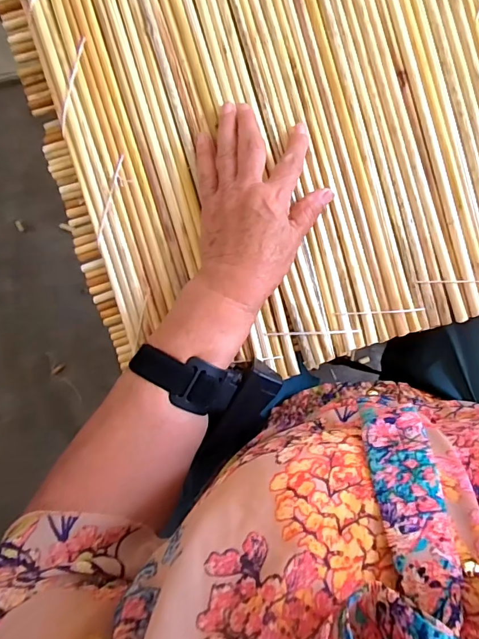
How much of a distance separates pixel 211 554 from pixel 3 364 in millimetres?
807

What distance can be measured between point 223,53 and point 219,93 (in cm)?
3.4

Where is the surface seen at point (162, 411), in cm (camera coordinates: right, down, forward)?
(-5.0, 6.1, 29.6)

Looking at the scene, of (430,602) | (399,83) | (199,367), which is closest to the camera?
(430,602)

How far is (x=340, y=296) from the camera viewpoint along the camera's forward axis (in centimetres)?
35.4

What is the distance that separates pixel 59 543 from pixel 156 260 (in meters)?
0.21

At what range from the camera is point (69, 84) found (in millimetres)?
356

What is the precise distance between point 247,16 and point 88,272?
258mm

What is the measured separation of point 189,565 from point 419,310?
259 mm

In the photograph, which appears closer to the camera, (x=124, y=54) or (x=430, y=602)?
(x=430, y=602)

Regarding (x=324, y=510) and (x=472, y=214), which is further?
(x=472, y=214)

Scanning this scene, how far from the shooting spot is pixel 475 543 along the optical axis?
191 mm

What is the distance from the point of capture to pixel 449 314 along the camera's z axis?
343 mm

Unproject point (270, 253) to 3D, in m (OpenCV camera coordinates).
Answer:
(0.025, -0.051, 0.306)

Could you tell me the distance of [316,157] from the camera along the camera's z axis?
34.2 centimetres

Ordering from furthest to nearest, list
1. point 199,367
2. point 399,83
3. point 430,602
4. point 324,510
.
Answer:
point 399,83 → point 199,367 → point 324,510 → point 430,602

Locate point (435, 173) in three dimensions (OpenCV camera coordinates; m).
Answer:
(0.167, -0.125, 0.332)

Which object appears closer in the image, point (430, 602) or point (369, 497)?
point (430, 602)

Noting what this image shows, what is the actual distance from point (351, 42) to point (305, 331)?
9.78 inches

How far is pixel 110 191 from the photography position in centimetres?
36.1

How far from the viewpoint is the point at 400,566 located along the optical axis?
0.590ft

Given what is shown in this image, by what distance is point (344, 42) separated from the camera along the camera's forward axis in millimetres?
333

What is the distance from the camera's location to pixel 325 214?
1.137 feet
